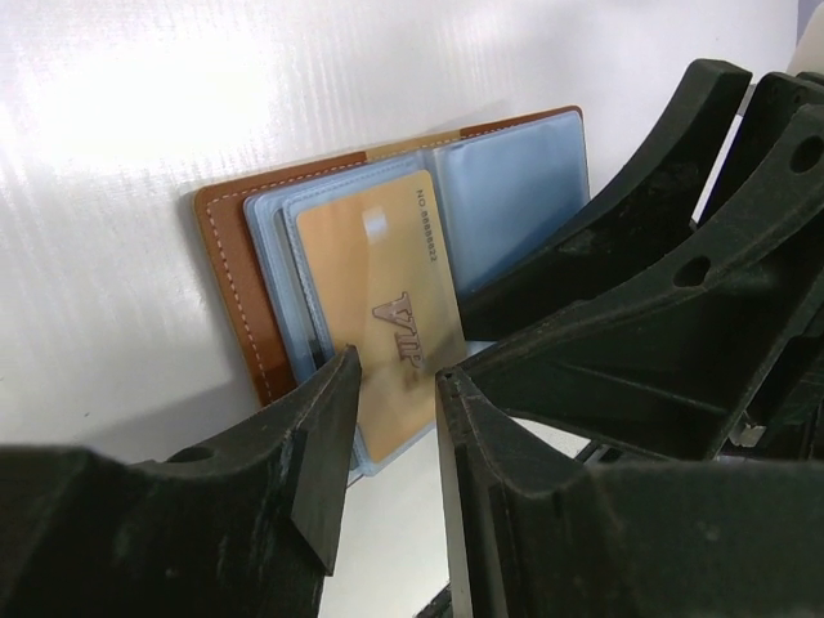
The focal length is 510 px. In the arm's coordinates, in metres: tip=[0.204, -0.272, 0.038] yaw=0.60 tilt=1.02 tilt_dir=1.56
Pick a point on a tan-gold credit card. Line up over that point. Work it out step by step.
Tan-gold credit card: pixel (374, 243)
Where the gripper would land: (363, 371)
Error right in the picture ≈ 0.004 m
Error up in the picture ≈ 0.040 m
Picture right, in the arm's axes = (cos(yaw), sin(yaw)) = (cos(0.60), sin(0.60)) = (0.825, 0.565)
Picture up, in the arm's axes = (-sin(yaw), cos(yaw)) = (-0.565, 0.825)
Move = error right * picture right + error up * picture up = 0.004 * (0.825, 0.565) + 0.040 * (-0.565, 0.825) = (-0.019, 0.035) m
Target = tip + move = (0.204, -0.272) + (-0.019, 0.035) = (0.185, -0.237) m
Length of the move = sqrt((-0.019)^2 + 0.035^2) = 0.040 m
Lined up to begin with (within 0.02 m)? 0.040 >= 0.02, so no
